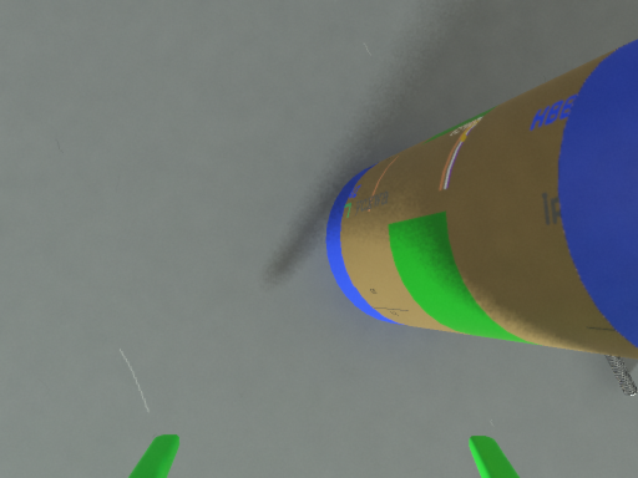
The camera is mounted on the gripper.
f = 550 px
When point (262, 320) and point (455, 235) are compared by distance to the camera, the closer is point (455, 235).
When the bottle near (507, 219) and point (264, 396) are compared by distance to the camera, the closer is the bottle near (507, 219).
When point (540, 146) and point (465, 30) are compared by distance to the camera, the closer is point (540, 146).
